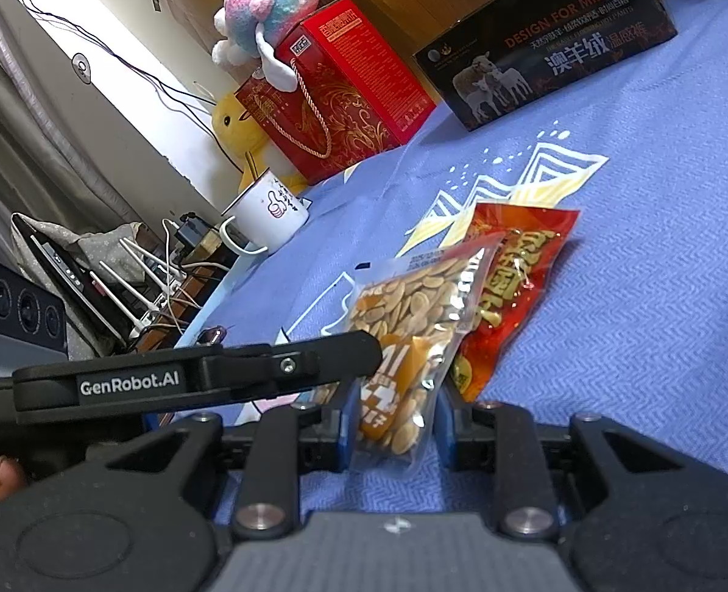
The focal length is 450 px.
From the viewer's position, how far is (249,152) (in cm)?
67.1

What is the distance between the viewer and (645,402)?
0.324 ft

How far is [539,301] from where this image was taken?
0.16 metres

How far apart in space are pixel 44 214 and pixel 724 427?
2.34m

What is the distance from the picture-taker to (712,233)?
0.11m

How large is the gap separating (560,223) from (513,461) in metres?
0.12

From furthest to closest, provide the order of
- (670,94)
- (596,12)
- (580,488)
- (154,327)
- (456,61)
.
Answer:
(154,327), (456,61), (596,12), (670,94), (580,488)

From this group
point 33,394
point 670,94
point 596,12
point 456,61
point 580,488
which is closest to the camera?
point 580,488

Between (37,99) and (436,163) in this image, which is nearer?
(436,163)

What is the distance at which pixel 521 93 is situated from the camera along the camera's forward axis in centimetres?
31.5

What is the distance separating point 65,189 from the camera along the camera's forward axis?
1202mm

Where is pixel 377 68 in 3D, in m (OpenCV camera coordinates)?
(0.013, -0.278, 0.507)

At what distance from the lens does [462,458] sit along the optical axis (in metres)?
0.09

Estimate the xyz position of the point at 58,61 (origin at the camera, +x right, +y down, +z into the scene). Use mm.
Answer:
(-680, -498, 726)

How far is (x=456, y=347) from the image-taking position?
0.15 meters

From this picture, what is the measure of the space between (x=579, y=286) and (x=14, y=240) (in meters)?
1.02

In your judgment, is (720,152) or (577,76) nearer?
(720,152)

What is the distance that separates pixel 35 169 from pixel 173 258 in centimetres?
140.6

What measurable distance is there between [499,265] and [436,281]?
0.03 metres

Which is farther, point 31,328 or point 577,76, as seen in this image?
point 577,76

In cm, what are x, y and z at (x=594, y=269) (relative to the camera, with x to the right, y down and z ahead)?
(8.1, -0.9, 14.6)

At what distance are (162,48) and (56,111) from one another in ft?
1.31

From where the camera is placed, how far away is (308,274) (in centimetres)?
36.8
